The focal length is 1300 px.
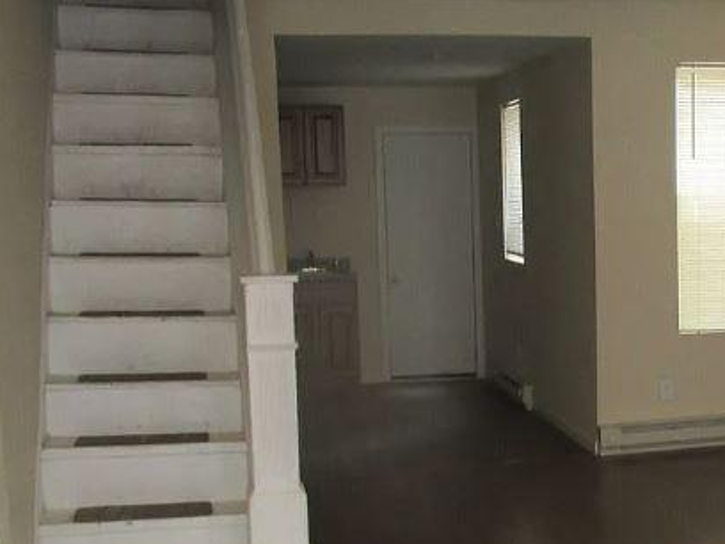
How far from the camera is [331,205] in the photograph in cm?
1016

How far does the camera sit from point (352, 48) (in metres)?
7.49

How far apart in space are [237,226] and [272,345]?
1.28 metres

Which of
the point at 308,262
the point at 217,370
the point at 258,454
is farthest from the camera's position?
the point at 308,262

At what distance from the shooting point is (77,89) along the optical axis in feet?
19.6

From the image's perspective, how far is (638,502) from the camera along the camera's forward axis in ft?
19.6

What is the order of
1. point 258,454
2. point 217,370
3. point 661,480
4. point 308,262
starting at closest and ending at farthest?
point 258,454 → point 217,370 → point 661,480 → point 308,262

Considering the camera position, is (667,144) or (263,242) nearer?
(263,242)

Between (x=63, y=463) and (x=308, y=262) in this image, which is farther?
(x=308, y=262)

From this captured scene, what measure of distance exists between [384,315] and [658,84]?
3.78 meters

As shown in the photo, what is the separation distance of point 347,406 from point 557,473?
2668mm

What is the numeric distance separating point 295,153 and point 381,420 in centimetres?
241

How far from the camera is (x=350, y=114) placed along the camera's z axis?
33.3 feet

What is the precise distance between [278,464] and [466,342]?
634 centimetres

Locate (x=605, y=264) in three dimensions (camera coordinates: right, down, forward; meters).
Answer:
(1.32, -0.05, 7.01)

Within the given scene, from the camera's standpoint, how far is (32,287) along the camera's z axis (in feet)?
16.1

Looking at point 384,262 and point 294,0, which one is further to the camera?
point 384,262

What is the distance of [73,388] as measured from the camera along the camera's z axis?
4.80 m

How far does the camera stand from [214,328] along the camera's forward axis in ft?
16.6

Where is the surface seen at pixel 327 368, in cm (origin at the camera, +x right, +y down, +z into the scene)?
(-25, 75, 1009)

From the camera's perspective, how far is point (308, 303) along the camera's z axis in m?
10.0

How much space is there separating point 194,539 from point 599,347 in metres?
3.24

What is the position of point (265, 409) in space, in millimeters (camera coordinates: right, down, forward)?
(-292, 428, 4099)
